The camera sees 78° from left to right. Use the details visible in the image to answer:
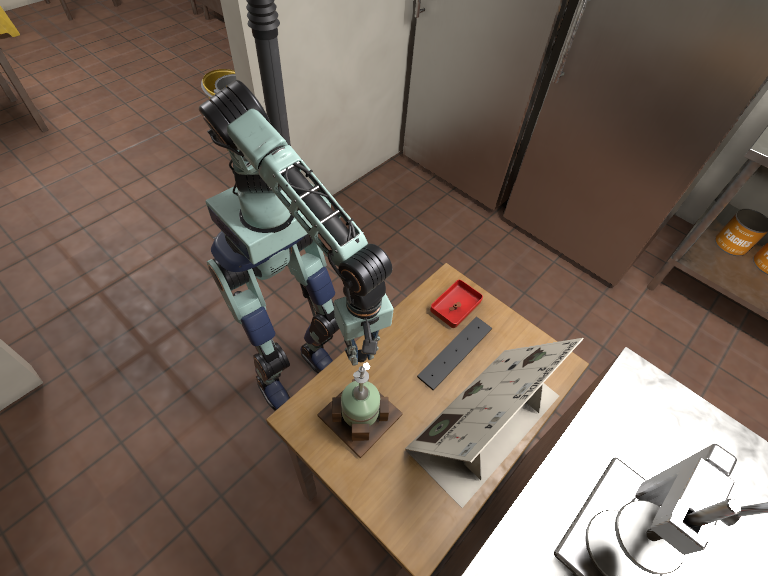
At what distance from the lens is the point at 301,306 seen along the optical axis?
93.34 inches

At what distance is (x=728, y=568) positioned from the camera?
3.171 ft

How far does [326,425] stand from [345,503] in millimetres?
197

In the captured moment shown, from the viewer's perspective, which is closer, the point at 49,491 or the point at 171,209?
the point at 49,491

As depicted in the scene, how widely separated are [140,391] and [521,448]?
5.369 ft

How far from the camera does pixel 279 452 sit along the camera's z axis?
1940 mm

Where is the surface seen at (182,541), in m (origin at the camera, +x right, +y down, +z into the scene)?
(-0.732, 0.921, 1.732)

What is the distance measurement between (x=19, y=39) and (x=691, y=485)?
4.998m

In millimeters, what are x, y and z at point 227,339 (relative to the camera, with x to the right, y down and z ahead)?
(-735, 242, 2238)

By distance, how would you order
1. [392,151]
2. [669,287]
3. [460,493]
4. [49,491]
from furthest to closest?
[392,151], [669,287], [49,491], [460,493]

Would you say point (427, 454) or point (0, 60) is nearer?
point (427, 454)

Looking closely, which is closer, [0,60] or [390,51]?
[390,51]

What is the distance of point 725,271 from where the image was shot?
7.627 feet

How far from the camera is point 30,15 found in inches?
155.61

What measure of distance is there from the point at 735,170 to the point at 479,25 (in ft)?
5.240

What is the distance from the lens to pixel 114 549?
5.598 feet

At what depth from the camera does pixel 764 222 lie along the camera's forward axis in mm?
2293

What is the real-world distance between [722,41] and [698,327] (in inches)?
54.93

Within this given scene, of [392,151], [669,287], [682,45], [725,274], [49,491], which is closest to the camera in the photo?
[682,45]

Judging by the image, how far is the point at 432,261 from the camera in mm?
2591

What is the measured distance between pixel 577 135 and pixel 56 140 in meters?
3.089

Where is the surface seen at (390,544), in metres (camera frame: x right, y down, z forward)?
(0.015, 0.584, 1.085)

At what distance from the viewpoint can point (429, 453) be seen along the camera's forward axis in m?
1.094
